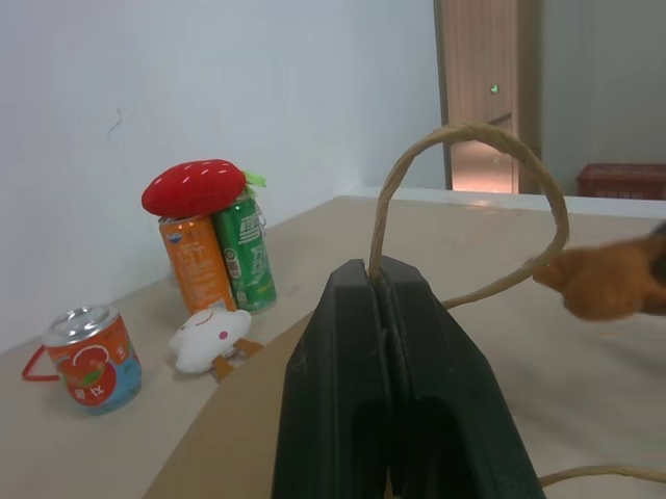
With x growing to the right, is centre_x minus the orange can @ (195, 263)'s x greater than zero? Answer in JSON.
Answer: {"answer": "yes"}
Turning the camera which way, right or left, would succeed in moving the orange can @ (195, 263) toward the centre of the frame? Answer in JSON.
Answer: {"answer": "left"}
